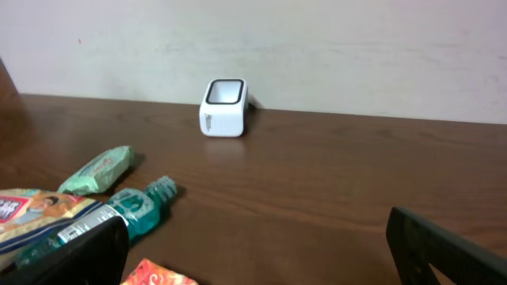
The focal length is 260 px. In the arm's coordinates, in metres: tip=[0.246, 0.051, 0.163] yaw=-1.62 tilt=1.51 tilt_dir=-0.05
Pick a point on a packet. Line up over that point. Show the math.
Packet: pixel (90, 181)
Where the gripper would land: below the picture
Gap right in the picture: about -0.236 m
Gap up in the picture: about 0.225 m
Picture right, in the arm's axes = (cos(yaw), sin(yaw)) = (cos(-1.62), sin(-1.62)) = (-0.049, -0.999)
Picture up, in the arm's axes = (-sin(yaw), cos(yaw)) = (0.999, -0.049)
Move = gap right * picture right + gap up * picture up = -0.236 * (-0.049, -0.999) + 0.225 * (0.999, -0.049) = (0.236, 0.225) m
Target = tip + move = (0.246, 0.051) + (0.236, 0.225) = (0.482, 0.276) m
Distance to move = sqrt(0.236^2 + 0.225^2) = 0.326 m
Lined up already (within 0.02 m)? 0.326 >= 0.02, so no
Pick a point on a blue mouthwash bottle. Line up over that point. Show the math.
Blue mouthwash bottle: pixel (132, 204)
Where the gripper would land: below the picture
Gap right in the picture: about -0.151 m
Gap up in the picture: about 0.169 m
Picture right, in the arm's axes = (cos(yaw), sin(yaw)) = (cos(-1.62), sin(-1.62)) = (-0.049, -0.999)
Picture up, in the arm's axes = (-sin(yaw), cos(yaw)) = (0.999, -0.049)
Move = gap right * picture right + gap up * picture up = -0.151 * (-0.049, -0.999) + 0.169 * (0.999, -0.049) = (0.176, 0.143) m
Target = tip + move = (0.246, 0.051) + (0.176, 0.143) = (0.422, 0.194) m
Distance to move = sqrt(0.176^2 + 0.143^2) = 0.227 m
Lined up already (within 0.02 m)? 0.227 >= 0.02, so no
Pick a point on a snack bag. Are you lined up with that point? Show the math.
Snack bag: pixel (37, 210)
Where the gripper would land: below the picture
Gap right in the picture: about -0.268 m
Gap up in the picture: about 0.165 m
Picture right, in the arm's axes = (cos(yaw), sin(yaw)) = (cos(-1.62), sin(-1.62)) = (-0.049, -0.999)
Picture up, in the arm's axes = (-sin(yaw), cos(yaw)) = (0.999, -0.049)
Move = gap right * picture right + gap up * picture up = -0.268 * (-0.049, -0.999) + 0.165 * (0.999, -0.049) = (0.178, 0.260) m
Target = tip + move = (0.246, 0.051) + (0.178, 0.260) = (0.424, 0.311) m
Distance to move = sqrt(0.178^2 + 0.260^2) = 0.315 m
Lined up (within 0.02 m)? 0.315 >= 0.02, so no
